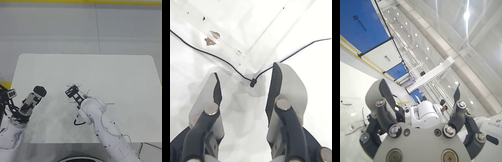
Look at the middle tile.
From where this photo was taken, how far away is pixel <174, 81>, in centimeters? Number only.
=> 13.2
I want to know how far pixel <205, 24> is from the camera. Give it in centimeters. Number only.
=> 11.8
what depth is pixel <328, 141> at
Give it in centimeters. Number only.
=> 20.7
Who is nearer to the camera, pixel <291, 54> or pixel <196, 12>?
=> pixel <196, 12>
